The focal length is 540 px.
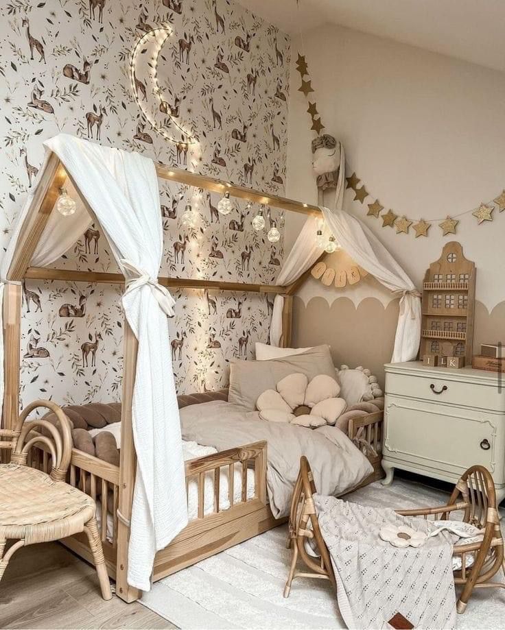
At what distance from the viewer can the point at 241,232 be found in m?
4.67

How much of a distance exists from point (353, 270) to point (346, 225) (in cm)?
52

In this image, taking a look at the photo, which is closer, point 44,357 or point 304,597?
point 304,597

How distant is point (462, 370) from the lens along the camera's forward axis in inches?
137

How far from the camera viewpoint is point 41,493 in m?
2.34

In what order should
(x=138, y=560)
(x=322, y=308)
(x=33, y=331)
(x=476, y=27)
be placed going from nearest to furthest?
(x=138, y=560)
(x=476, y=27)
(x=33, y=331)
(x=322, y=308)

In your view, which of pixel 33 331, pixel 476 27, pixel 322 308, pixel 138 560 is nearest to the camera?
pixel 138 560

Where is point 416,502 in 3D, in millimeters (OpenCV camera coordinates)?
(1059, 1211, 3453)

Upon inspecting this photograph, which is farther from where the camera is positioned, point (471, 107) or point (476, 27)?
point (471, 107)

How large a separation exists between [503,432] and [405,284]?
1.25m

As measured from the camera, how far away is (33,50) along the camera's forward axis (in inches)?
128

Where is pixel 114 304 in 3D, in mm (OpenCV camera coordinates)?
(-969, -72, 3773)

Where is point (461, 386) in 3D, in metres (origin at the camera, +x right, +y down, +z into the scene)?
(1.31, 0.45, 3.36)

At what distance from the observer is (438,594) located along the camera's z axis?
6.98 ft

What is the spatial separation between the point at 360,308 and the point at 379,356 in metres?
0.44

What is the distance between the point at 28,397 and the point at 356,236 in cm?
256

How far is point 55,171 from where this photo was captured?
246 cm

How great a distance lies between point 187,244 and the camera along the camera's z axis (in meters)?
4.21

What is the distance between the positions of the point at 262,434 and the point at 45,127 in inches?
91.0

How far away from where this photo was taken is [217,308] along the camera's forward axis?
4.50m

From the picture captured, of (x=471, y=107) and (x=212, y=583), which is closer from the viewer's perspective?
(x=212, y=583)

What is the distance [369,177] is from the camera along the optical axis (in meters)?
4.42

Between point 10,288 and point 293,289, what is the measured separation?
2.54 meters
